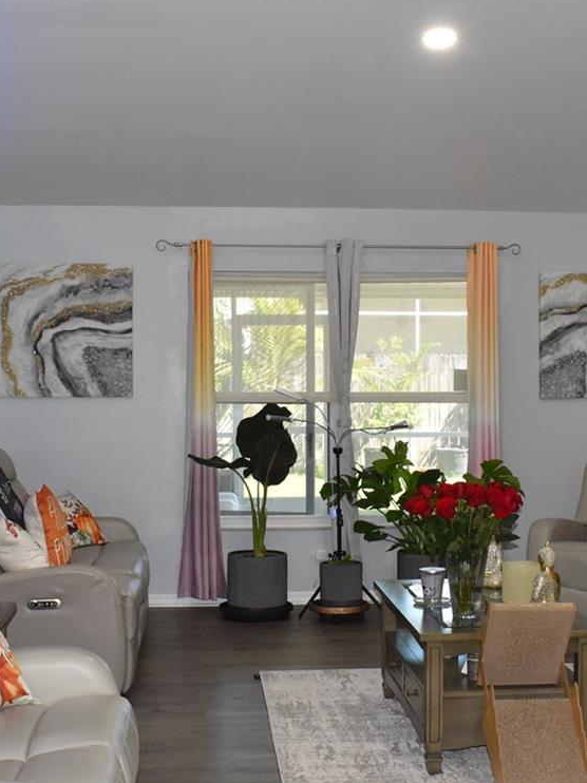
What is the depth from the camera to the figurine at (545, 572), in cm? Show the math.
Opposite edges: (549, 541), (540, 603)
Real size parallel to the image plane ~ 24.9 cm
Apparent size = sqrt((549 - 540)**2 + (603 - 541)**2) = 63 px
Focal length ~ 1270 px
Distance from the camera = focal length * real size / apparent size = 1270 * 24.9 / 63 = 502.0 cm
